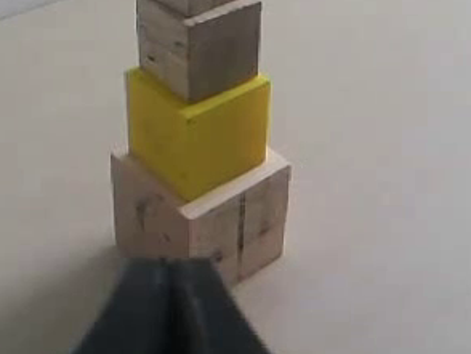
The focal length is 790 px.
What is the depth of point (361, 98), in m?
0.661
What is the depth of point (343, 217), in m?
0.545
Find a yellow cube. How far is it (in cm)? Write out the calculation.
Position in the image: (197, 146)
Opposite edges: (129, 132), (266, 139)
Size in pixels = √((266 - 129)² + (139 - 132)²) = 137 px
Real size ≈ 8.1 cm
Depth = focal length × real size / size in pixels = 790 × 8.1 / 137 = 46.7 cm
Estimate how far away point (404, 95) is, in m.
0.664
